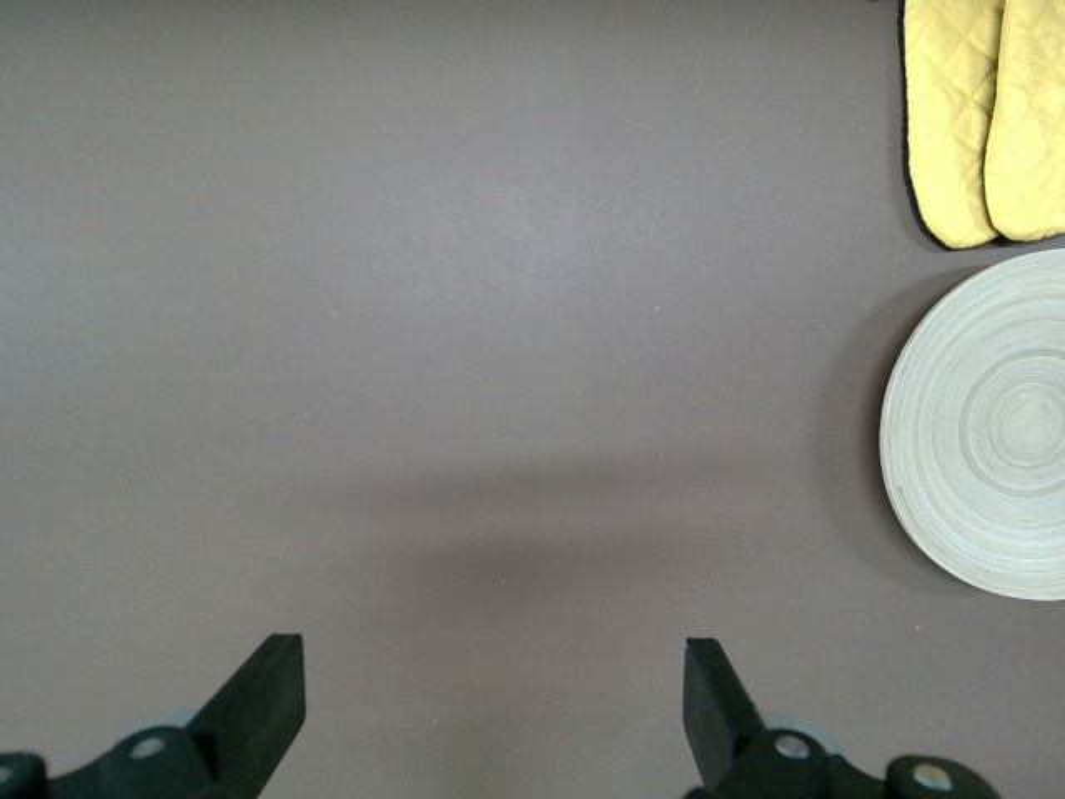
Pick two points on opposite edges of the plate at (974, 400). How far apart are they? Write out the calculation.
Physical size ~ 26.7 cm
Edge pixels: (972, 277), (972, 583)
Size in pixels = 583 - 277 = 306 px
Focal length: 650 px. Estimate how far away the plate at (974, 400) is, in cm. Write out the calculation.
Depth = focal length * physical size / size in pixels = 650 * 26.7 / 306 = 56.7 cm
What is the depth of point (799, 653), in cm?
59.2
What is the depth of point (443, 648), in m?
0.589
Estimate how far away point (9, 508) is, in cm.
57.3
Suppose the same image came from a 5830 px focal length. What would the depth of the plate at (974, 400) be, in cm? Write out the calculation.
Depth = focal length * physical size / size in pixels = 5830 * 26.7 / 306 = 508.7 cm
